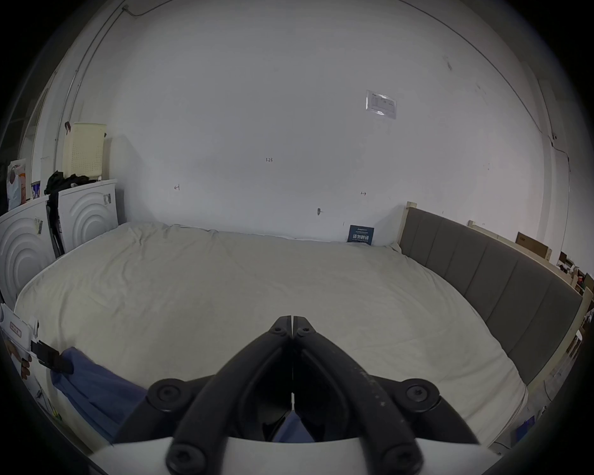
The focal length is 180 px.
I'm trying to tell which is farther from the camera, the point at [384, 321] or the point at [321, 173]. Format: JSON
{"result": "point at [321, 173]"}
For this image, determine the depth of the point at [339, 188]. Measure in cm. Roughly is fine. Format: JSON
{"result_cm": 108}
Which is nearer in depth, the point at [395, 223] or the point at [201, 279]? Format: JSON
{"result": "point at [201, 279]"}
